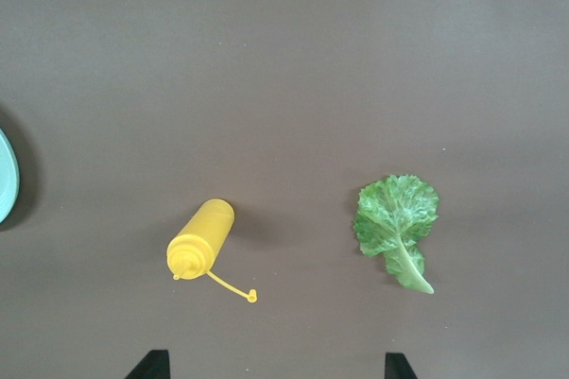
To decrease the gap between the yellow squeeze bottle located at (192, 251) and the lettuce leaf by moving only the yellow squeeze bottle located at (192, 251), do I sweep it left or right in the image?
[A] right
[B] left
A
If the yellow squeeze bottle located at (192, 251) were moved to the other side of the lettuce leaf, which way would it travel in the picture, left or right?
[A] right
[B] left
A
